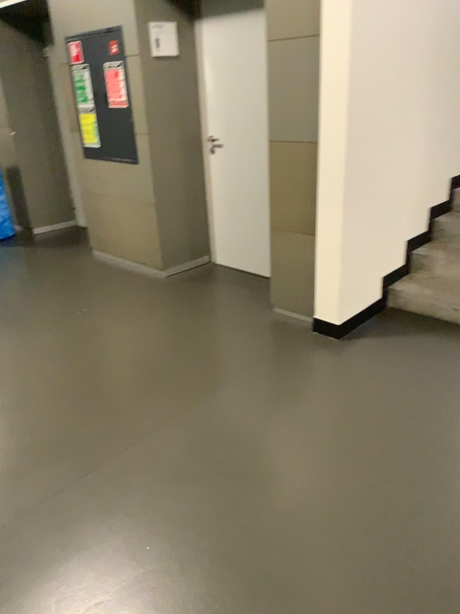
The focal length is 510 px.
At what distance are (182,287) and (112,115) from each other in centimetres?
146

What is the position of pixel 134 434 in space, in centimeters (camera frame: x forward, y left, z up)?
(222, 42, -59)

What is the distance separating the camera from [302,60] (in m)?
2.61

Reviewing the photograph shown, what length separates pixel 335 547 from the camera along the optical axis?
5.43 ft

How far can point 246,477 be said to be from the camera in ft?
6.43

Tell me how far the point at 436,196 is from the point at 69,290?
2705mm

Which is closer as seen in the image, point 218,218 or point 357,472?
point 357,472

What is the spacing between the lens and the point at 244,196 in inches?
153

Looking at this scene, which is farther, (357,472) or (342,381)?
(342,381)

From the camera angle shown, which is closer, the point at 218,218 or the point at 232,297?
the point at 232,297

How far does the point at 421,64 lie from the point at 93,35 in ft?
7.87

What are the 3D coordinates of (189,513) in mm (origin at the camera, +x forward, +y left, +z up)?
(1811, 142, -759)

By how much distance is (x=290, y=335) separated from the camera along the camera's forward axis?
3.00 meters

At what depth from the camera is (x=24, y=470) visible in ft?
6.75

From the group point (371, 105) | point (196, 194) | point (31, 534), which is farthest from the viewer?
point (196, 194)

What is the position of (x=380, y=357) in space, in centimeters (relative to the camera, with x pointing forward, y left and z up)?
(271, -81, -30)

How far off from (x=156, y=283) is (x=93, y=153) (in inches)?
51.7

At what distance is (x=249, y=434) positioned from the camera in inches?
86.3

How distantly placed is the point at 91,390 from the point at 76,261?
7.10 ft

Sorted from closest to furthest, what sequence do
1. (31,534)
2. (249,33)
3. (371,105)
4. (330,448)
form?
(31,534), (330,448), (371,105), (249,33)

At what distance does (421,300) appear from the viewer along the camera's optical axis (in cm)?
311

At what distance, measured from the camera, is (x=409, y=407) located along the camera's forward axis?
2303mm

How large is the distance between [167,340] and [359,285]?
45.8 inches
